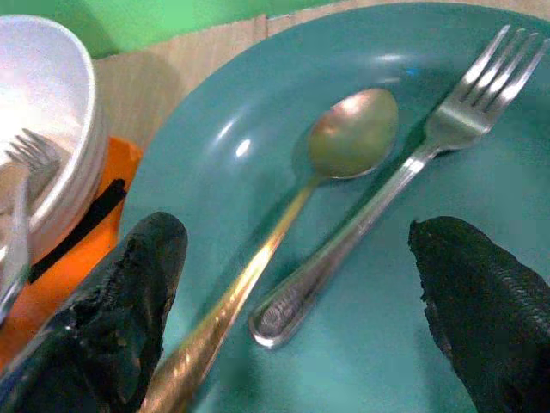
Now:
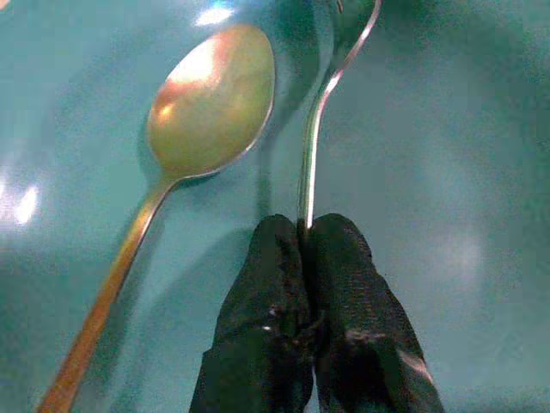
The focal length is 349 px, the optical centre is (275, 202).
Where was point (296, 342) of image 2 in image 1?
on the gripper
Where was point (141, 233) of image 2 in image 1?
[304, 203]
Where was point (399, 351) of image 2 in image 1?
on the gripper
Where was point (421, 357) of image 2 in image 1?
on the gripper
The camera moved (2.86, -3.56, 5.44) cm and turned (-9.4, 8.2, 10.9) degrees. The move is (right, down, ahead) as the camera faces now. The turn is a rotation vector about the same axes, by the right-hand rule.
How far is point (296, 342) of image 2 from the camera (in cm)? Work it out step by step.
Match in image 1: it moves with the camera, so can't triangulate
Estimated depth ≈ 6.2 cm
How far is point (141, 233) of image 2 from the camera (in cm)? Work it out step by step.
Match in image 1: (304, 203)
Lens distortion: small
Without the rotation = (304, 203) rotated by (9.4, -8.2, -10.9) degrees = (248, 145)
Parallax in x = 248 - 141 = 107 px
Pixels from centre = 248 - 275 = -27 px
Depth = (focal length * move right - pixels from centre * move ahead) / parallax = (349 * 2.86 - (-27) * 5.44) / 107 = (998.14 - (-146.88)) / 107 = 1145.02 / 107 = 10.7 cm
